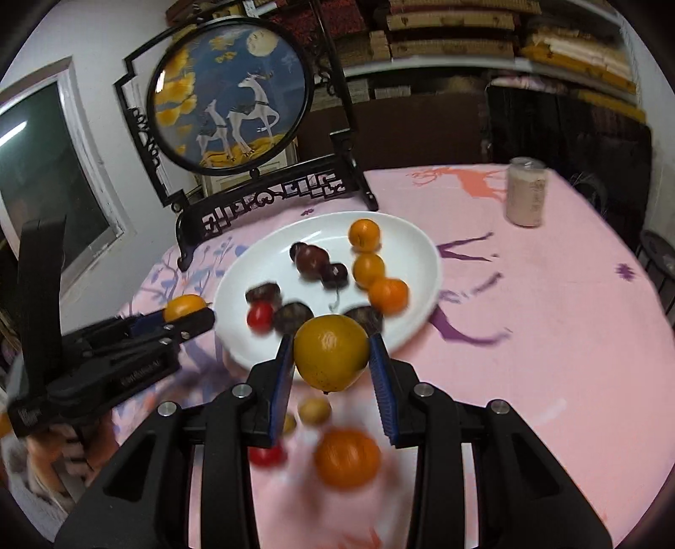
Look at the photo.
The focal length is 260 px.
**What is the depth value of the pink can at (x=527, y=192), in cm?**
26.4 centimeters or so.

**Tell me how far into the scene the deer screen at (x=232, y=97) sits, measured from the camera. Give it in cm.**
Around 34.2 centimeters.

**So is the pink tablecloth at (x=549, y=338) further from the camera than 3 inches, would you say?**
Yes.

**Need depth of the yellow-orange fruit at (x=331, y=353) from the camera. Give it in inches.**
The yellow-orange fruit at (x=331, y=353) sits about 4.2 inches away.

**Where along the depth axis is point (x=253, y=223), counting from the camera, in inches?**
19.5 inches.

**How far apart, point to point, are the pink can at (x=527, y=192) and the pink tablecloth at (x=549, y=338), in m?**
About 0.203 meters, straight-line.

